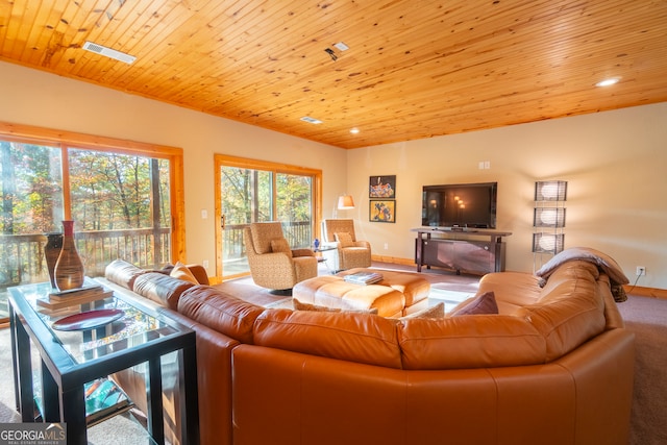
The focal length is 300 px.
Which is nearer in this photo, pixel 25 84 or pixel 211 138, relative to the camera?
pixel 25 84

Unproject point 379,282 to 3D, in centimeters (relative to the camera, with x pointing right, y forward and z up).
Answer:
(49, 321, -64)

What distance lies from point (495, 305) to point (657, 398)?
1.54m

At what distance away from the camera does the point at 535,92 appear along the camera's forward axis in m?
3.70

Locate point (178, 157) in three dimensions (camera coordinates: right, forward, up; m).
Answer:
(-2.19, 4.29, 0.92)

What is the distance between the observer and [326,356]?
1000 mm

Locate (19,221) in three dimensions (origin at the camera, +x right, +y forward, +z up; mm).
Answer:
(-3242, 3121, 11)

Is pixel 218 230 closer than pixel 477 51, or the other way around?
pixel 477 51

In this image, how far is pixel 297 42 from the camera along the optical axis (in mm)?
2584

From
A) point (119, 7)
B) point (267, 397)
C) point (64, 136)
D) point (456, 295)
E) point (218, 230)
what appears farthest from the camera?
point (218, 230)

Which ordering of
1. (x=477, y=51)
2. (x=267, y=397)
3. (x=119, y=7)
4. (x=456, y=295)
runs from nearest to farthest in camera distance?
(x=267, y=397), (x=119, y=7), (x=477, y=51), (x=456, y=295)

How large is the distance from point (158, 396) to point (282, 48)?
271 centimetres

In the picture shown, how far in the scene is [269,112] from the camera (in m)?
4.56

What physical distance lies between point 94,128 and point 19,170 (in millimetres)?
822

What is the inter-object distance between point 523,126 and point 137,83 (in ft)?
18.7

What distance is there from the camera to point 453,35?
8.12 feet

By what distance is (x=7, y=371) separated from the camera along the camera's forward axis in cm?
221

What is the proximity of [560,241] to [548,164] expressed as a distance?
1.24 m

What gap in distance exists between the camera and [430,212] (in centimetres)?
577

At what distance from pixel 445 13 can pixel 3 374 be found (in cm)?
410

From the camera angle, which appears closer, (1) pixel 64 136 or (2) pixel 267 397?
(2) pixel 267 397

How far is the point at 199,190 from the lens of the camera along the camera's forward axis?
179 inches

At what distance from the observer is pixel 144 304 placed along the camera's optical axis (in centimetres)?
156
